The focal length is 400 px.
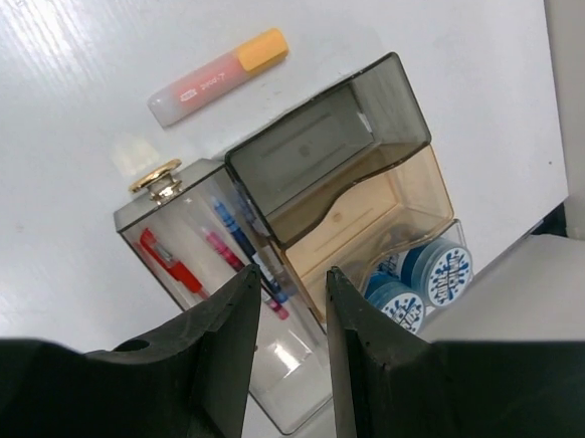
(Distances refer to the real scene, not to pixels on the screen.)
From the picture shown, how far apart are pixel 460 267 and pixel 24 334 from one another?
359 millimetres

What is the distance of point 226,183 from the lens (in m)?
0.315

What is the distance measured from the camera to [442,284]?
355 millimetres

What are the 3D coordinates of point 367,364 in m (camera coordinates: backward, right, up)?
(-0.064, 0.012, -0.024)

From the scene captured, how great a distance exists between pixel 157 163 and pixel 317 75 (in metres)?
0.155

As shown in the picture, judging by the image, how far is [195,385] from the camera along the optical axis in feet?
0.246

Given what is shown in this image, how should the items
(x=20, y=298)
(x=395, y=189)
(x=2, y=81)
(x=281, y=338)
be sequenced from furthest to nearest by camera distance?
(x=395, y=189) > (x=281, y=338) > (x=20, y=298) > (x=2, y=81)

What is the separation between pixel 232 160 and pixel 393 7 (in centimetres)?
21.1

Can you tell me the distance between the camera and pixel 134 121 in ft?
0.947

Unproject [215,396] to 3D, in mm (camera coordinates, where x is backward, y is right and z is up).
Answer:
(-90, -17, -40)

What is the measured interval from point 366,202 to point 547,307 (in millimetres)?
281

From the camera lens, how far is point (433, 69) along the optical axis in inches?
15.69

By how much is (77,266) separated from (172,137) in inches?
4.62

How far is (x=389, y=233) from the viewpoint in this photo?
1.295ft

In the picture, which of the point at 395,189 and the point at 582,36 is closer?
the point at 395,189

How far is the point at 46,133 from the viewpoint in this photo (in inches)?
10.53

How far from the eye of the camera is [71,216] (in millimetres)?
283

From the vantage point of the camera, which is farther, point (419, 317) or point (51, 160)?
point (419, 317)

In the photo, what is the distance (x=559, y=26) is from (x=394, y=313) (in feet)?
1.314

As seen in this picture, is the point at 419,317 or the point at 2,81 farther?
the point at 419,317

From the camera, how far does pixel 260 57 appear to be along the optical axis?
30.4 cm

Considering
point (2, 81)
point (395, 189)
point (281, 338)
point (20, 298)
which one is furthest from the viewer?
point (395, 189)

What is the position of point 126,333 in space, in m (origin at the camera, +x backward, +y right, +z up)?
(-0.314, -0.132, -0.090)
